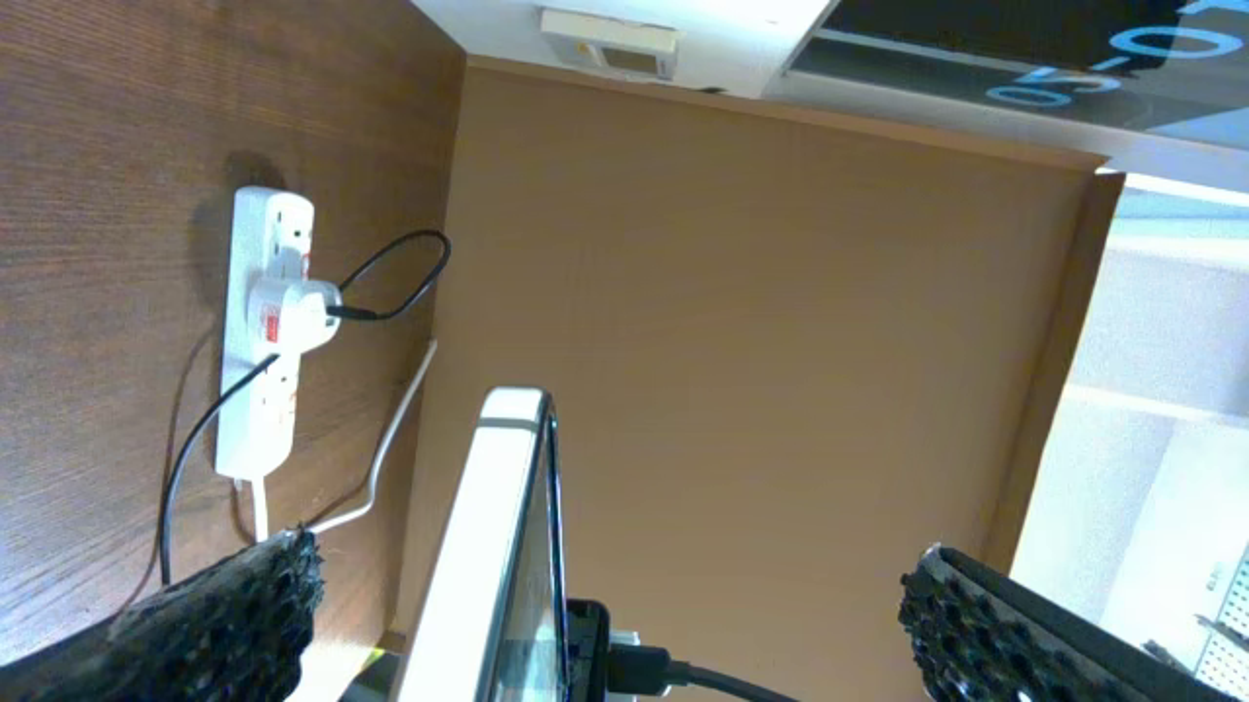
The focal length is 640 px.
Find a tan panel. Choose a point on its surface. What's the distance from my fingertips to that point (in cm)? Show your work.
Where the fingertips would meet: pixel (620, 576), depth ≈ 9.5 cm
Tan panel: pixel (783, 351), depth ≈ 78.3 cm
Forward = object depth - fingertip depth = 78.3 - 9.5 = 68.8 cm
Right of the fingertips ≈ 19.4 cm
Down from the fingertips ≈ -3.4 cm
Distance = sqrt(forward^2 + right^2 + down^2) = sqrt(68.8^2 + 19.4^2 + (-3.4)^2) = 71.6 cm
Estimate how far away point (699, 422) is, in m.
0.81
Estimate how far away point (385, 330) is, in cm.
69.3
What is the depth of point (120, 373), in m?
0.35
